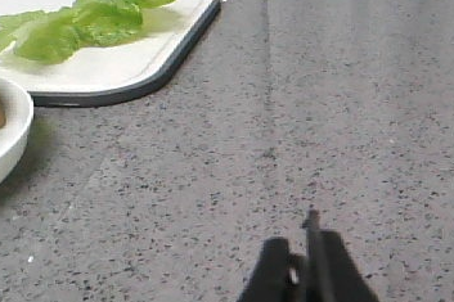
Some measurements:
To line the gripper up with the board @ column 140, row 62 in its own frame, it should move 108 mm to the left and 49 mm down.
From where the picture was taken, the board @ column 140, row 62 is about 430 mm away.
